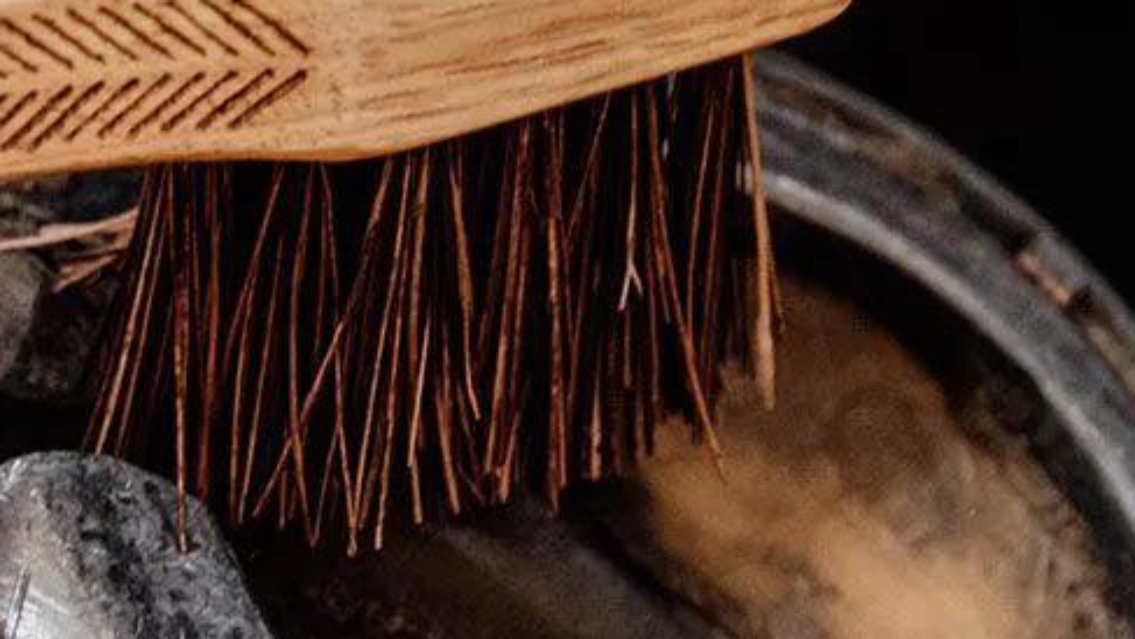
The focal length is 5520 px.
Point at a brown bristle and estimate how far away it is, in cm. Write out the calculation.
Location: (443, 313)
Endpoints: (94, 409), (765, 222)
Size in pixels = sqrt((765 - 94)^2 + (409 - 222)^2) = 697 px
Actual size ≈ 6.2 cm
Distance from the camera = focal length * actual size / size in pixels = 5520 * 6.2 / 697 = 49.1 cm
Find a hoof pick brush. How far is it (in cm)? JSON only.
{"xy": [404, 36], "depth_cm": 45.1}
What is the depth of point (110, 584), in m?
0.452
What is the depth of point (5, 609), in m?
0.450
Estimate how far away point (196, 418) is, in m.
0.486
